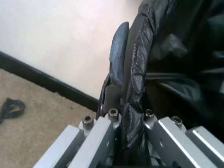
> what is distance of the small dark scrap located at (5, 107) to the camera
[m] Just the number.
0.396
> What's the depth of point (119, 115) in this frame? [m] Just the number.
0.099
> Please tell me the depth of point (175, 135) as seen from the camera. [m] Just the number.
0.072
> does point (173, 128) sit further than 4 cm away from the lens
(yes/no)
yes
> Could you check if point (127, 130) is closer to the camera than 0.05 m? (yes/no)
no
